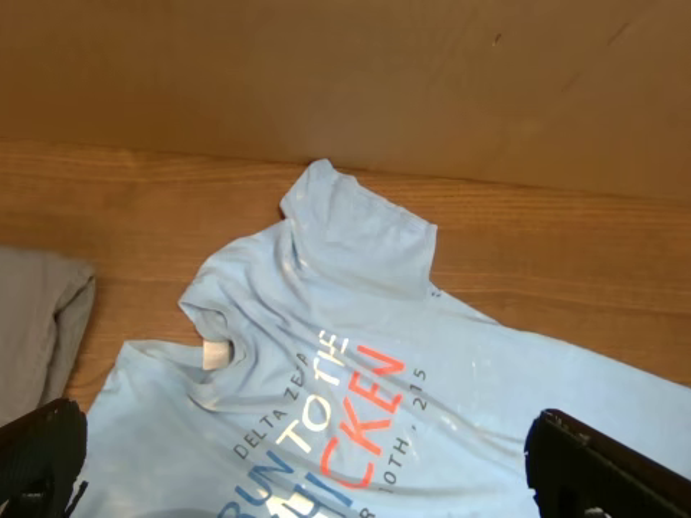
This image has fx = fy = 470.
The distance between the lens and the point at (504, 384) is 55.3 centimetres.
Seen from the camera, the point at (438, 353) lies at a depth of 54.8 centimetres.
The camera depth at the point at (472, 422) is 52.8 centimetres.
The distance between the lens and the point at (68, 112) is 47.5 centimetres.
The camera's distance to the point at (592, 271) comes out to 64.4 centimetres.
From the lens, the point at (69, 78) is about 42.5 centimetres away.
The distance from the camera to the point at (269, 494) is 45.0 centimetres.
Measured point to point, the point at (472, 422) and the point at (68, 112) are 55.4 centimetres apart.
